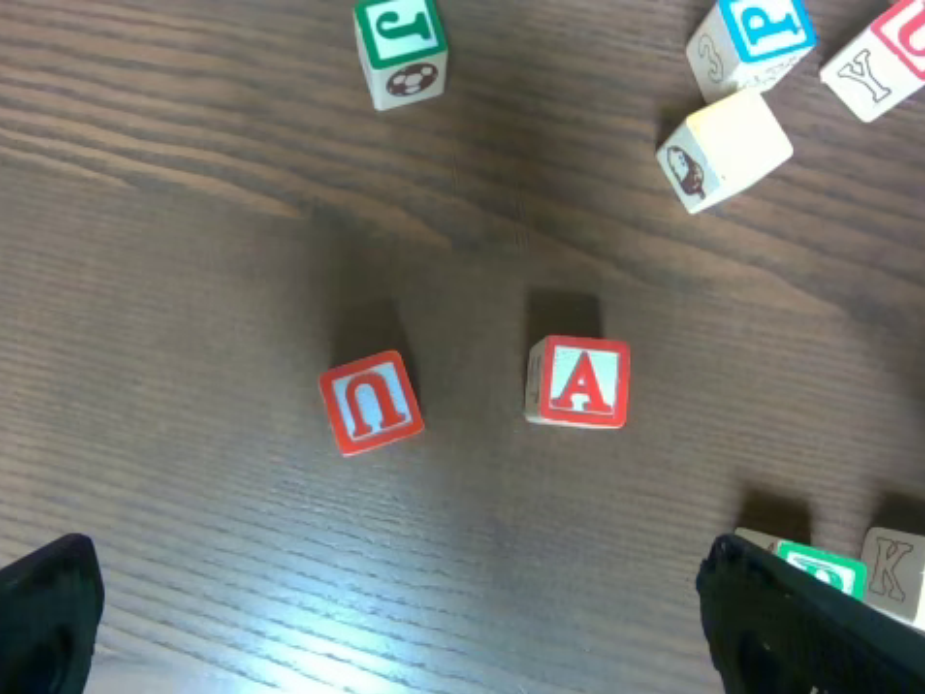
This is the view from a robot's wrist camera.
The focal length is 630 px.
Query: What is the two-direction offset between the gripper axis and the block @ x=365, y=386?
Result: To line the gripper up with the block @ x=365, y=386 in its own frame, it should move 0.009 m left and 0.035 m down.
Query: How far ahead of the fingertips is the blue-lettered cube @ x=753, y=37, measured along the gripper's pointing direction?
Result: Along the gripper's pointing direction, the blue-lettered cube @ x=753, y=37 lies ahead of the fingertips by 0.190 m.
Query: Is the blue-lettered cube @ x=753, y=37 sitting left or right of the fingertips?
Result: From the hand's current position, the blue-lettered cube @ x=753, y=37 is to the right.
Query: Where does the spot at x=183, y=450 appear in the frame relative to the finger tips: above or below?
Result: In the frame, the spot at x=183, y=450 is above the finger tips.
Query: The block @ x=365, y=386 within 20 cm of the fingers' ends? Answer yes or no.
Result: yes
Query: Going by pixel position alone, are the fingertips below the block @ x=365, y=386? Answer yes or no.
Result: Yes.
